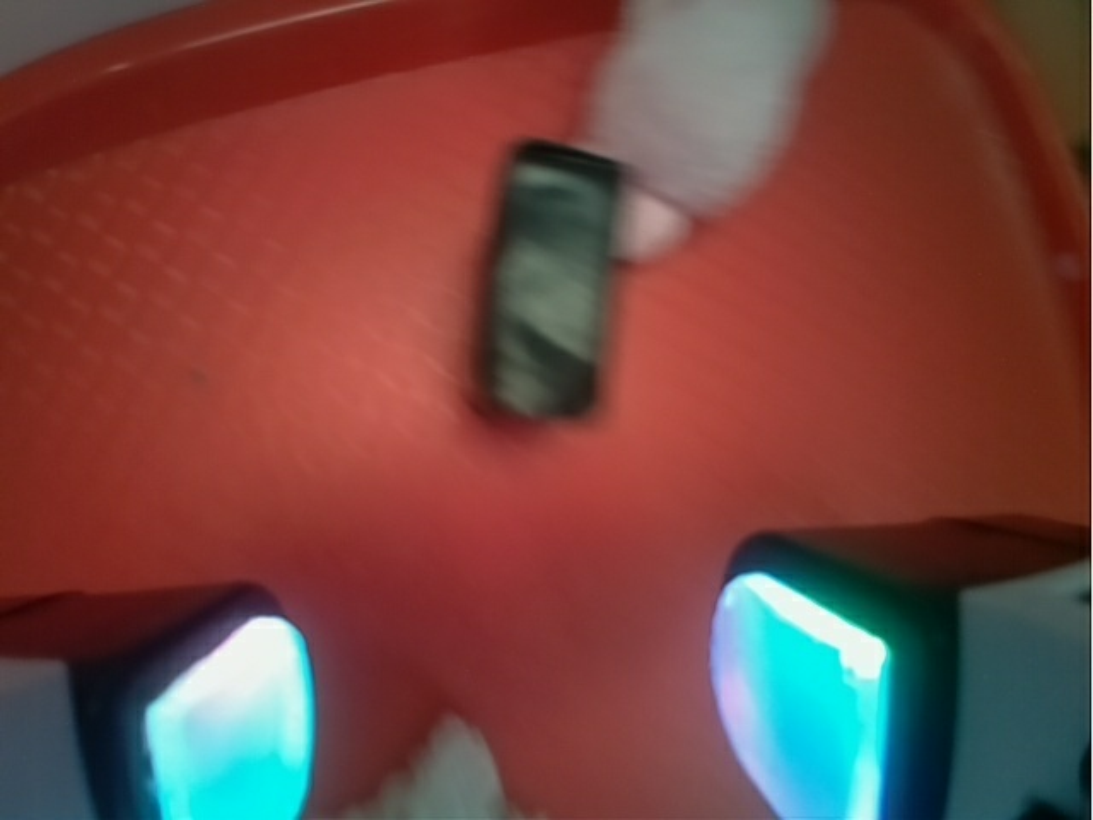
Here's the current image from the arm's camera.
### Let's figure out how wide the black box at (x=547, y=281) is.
around 0.020 m

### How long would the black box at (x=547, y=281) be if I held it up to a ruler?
around 0.046 m

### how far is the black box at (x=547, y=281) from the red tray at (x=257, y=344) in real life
around 0.069 m

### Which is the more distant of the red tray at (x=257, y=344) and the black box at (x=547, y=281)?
the red tray

